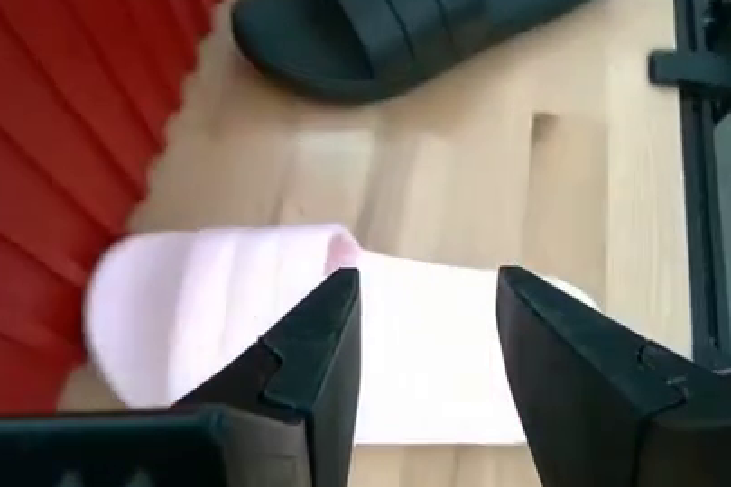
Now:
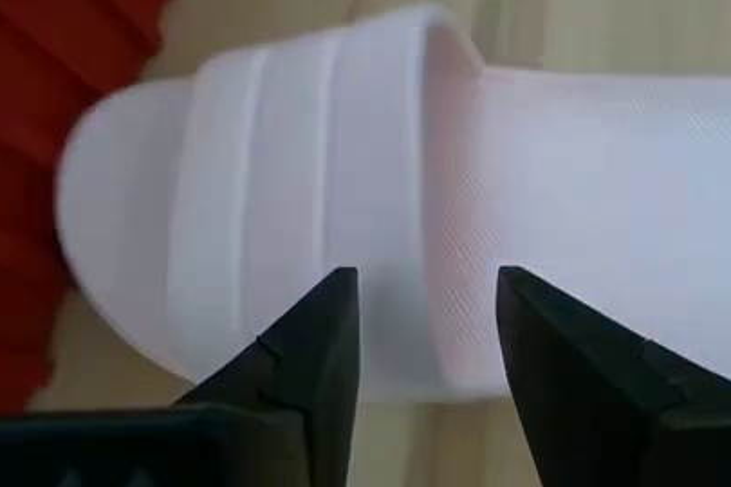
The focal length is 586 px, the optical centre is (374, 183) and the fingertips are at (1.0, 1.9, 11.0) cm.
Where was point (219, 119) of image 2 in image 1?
[207, 279]
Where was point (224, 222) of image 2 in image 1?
[209, 343]
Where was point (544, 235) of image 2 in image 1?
[383, 359]
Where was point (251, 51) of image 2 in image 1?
[228, 229]
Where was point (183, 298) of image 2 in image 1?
[178, 385]
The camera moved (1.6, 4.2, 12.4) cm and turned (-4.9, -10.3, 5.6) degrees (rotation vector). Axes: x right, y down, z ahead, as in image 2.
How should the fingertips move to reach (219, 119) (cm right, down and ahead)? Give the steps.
In image 1: (207, 279)
Lens distortion: small
Corrected for the turn = (207, 279) rotated by (4.9, 10.3, -5.6) degrees = (325, 236)
Parallax in y = 236 - 119 = 117 px
Pixels from centre = 236 - 183 = 53 px
Depth = (focal length * move down - pixels from centre * move ahead) / parallax = (586 * 4.2 - 53 * 12.4) / 117 = (2461.2 - 657.2) / 117 = 1804 / 117 = 15.4 cm
Right of the camera = (x - centre x) * depth / focal length = (219 - 374) * 15.4 / 586 = -4.1 cm
Down from the camera = (y - centre y) * depth / focal length = (119 - 183) * 15.4 / 586 = -1.7 cm
Offset = (right, down, depth) - fingertips = (-4.1, -1.7, 15.4) - (1.0, 1.9, 11.0) = (-5.1, -3.6, 4.4) cm
Is that point where the fingertips would close? no
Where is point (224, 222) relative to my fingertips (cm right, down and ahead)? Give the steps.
In image 1: (209, 343)
Lens distortion: small
Corrected for the turn = (209, 343) rotated by (4.9, 10.3, -5.6) degrees = (333, 296)
Parallax in x = 333 - 224 = 109 px
Pixels from centre = 333 - 374 = -41 px
Depth = (focal length * move right - pixels from centre * move ahead) / parallax = (586 * 1.6 - (-41) * 12.4) / 109 = (937.6 - (-508.4)) / 109 = 1446 / 109 = 13.3 cm
Right of the camera = (x - centre x) * depth / focal length = (224 - 374) * 13.3 / 586 = -3.4 cm
Down from the camera = (y - centre y) * depth / focal length = (222 - 183) * 13.3 / 586 = 0.9 cm
Offset = (right, down, depth) - fingertips = (-3.4, 0.9, 13.3) - (1.0, 1.9, 11.0) = (-4.4, -1.0, 2.3) cm
Is that point where the fingertips would close? no
